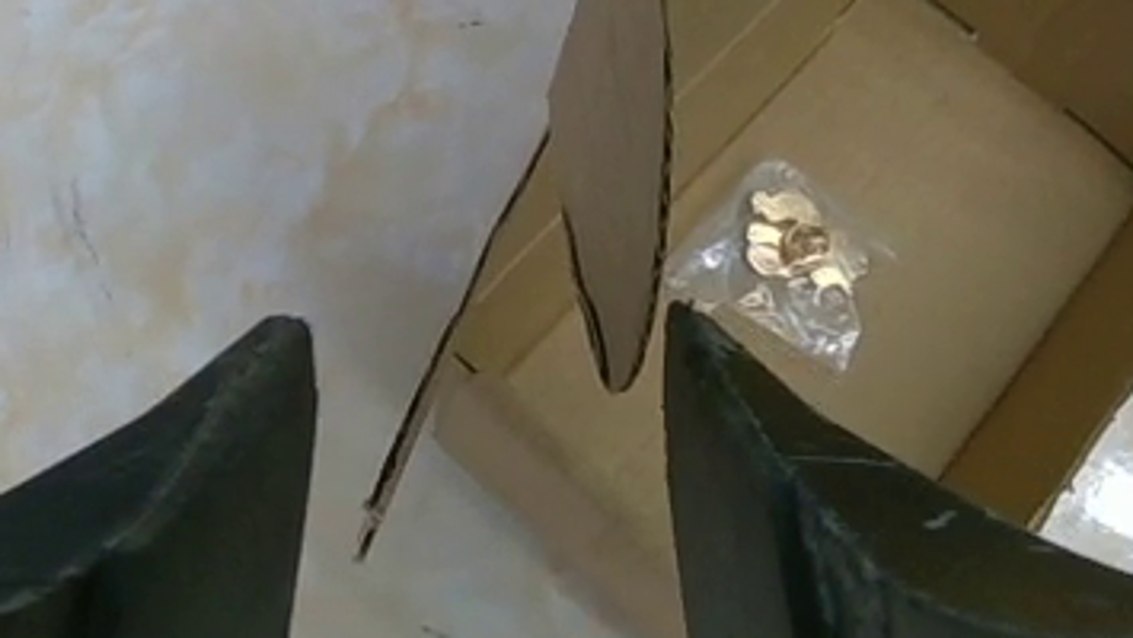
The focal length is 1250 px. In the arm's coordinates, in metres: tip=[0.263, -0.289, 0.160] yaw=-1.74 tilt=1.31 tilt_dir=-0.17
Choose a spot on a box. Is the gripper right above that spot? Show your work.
Box: pixel (888, 62)
Going straight down, the gripper lands at: (493, 534)
Gap right in the image ≈ 0.103 m
Gap up in the image ≈ 0.118 m
Image right, in the arm's axes = (cos(yaw), sin(yaw)) = (cos(-1.74), sin(-1.74)) = (-0.168, -0.986)
Image up, in the arm's axes = (-sin(yaw), cos(yaw)) = (0.986, -0.168)
Move = gap right × image right + gap up × image up = 0.103 × (-0.168, -0.986) + 0.118 × (0.986, -0.168) = (0.099, -0.121) m
Target = tip + move = (0.263, -0.289) + (0.099, -0.121) = (0.362, -0.410) m
Length of the move = √(0.099² + (-0.121)²) = 0.156 m
Lined up (within 0.02 m)? 0.156 ≥ 0.02, so no
